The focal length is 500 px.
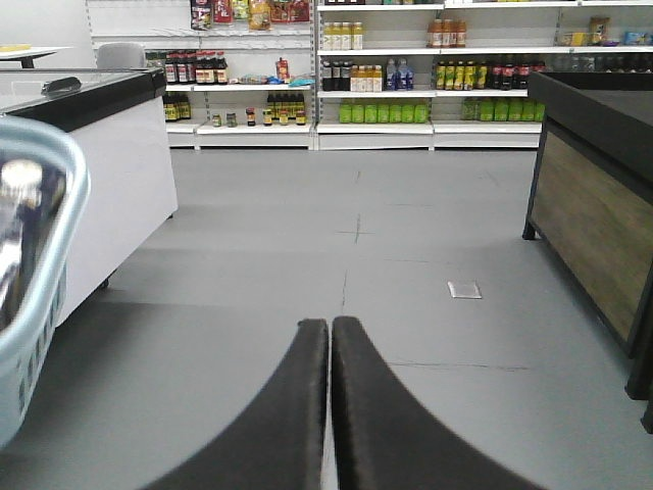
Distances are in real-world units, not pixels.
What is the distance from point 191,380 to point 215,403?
137mm

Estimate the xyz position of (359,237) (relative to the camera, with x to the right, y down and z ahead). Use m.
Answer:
(0.176, 0.042, 2.474)

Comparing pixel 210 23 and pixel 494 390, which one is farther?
pixel 210 23

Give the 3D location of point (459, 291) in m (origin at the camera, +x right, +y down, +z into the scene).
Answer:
(0.534, 0.247, 1.988)

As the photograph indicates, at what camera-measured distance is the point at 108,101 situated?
142.5 centimetres

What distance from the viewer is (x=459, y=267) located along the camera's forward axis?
7.127 feet

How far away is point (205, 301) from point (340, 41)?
2.51 meters

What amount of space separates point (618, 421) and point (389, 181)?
82.93 inches

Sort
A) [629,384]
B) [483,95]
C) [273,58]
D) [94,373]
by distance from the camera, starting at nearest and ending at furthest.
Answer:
[629,384] < [94,373] < [483,95] < [273,58]

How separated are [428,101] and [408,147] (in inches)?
17.04

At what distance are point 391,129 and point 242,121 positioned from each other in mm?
1250

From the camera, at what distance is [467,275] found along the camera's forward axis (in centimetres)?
210.6

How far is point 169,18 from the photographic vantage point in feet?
13.41

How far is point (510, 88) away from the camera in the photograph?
3.83 m

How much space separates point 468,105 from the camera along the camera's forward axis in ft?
13.35

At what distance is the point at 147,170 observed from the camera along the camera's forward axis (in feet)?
5.55

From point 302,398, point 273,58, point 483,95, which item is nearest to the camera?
point 302,398

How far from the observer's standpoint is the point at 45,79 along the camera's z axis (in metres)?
1.67

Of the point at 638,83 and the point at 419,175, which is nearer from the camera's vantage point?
the point at 638,83

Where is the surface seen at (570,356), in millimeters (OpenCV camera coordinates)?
(784, 406, 1613)

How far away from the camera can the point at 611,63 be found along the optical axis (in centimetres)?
378.2

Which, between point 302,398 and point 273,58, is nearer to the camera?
point 302,398

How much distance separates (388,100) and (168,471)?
11.011 ft
